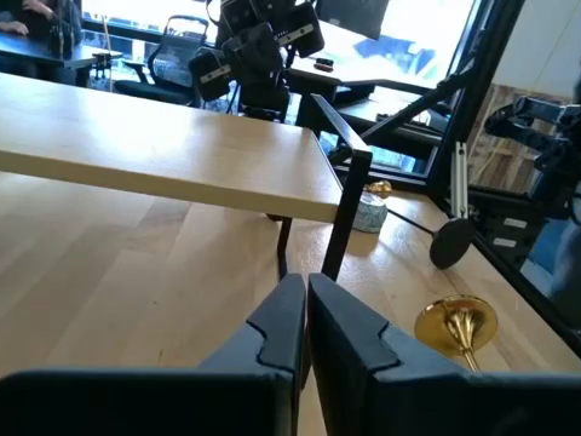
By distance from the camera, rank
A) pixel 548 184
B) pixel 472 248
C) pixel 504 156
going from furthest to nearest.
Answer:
pixel 504 156 → pixel 548 184 → pixel 472 248

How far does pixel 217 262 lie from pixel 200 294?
6.0cm

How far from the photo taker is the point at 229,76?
0.56 m

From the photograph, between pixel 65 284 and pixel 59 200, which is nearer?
pixel 65 284

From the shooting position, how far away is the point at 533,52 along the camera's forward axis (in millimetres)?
2991

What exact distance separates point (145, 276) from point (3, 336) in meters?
0.12

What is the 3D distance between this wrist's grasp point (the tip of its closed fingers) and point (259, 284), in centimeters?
29.0

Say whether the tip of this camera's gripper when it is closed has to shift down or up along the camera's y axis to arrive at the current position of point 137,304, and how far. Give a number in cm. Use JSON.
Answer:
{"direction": "down", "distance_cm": 5.4}

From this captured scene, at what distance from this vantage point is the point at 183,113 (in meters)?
0.36

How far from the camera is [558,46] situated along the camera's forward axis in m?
2.96

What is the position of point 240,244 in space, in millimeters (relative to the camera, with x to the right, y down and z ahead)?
(-60, 31, 459)

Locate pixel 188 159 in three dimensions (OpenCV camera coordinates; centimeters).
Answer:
(-6.4, -3.6, 24.0)

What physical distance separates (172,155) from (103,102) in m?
0.14

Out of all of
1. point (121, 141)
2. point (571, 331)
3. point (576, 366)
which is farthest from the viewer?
point (571, 331)

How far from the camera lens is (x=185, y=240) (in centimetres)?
43.7

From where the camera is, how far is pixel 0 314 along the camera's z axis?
0.28 m

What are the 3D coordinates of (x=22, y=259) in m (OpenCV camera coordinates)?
(-0.247, 0.038, 0.342)

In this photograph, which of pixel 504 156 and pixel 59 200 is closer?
pixel 59 200

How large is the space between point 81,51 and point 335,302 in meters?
2.38

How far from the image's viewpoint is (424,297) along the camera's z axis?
1.453ft

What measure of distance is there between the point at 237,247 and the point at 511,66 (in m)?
3.32

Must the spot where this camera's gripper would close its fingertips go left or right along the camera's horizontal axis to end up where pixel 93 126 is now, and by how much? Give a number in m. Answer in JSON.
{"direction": "left", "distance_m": 0.140}

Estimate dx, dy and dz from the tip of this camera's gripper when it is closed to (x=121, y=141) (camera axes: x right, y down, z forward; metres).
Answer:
(-0.112, -0.070, 0.137)

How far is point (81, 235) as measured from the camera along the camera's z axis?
0.40m

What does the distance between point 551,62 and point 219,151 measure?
3.56 meters

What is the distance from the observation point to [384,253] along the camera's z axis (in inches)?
20.39
